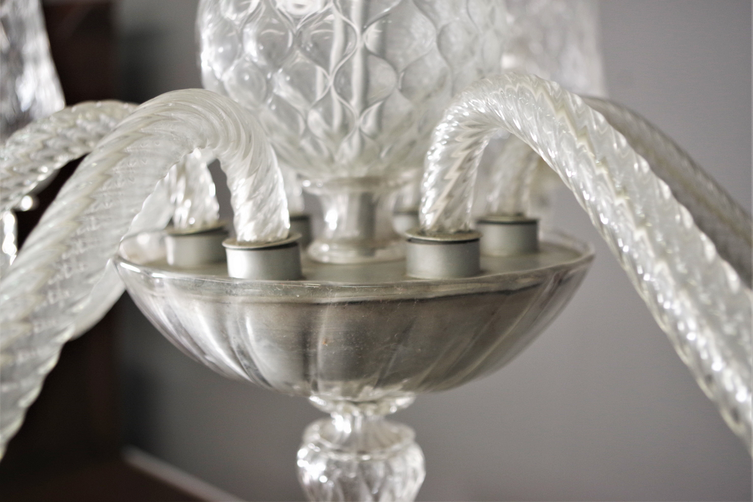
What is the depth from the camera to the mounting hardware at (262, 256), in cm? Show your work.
Edges: (226, 258), (300, 256)
Physical size across the line of sight ≈ 3.9 cm
Apparent size = √((300 - 226)² + (258 - 256)²) = 74 px
Focal length ≈ 960 px
Depth = focal length · physical size / apparent size = 960 · 3.9 / 74 = 50.6 cm
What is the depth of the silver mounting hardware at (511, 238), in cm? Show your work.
Edges: (477, 230), (538, 230)
Physical size across the line of sight ≈ 3.8 cm
Apparent size = 538 - 477 = 61 px
Depth = focal length · physical size / apparent size = 960 · 3.8 / 61 = 59.8 cm
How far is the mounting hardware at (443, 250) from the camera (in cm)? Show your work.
Edges: (406, 253), (479, 253)
Physical size across the line of sight ≈ 3.9 cm
Apparent size = 479 - 406 = 73 px
Depth = focal length · physical size / apparent size = 960 · 3.9 / 73 = 51.3 cm
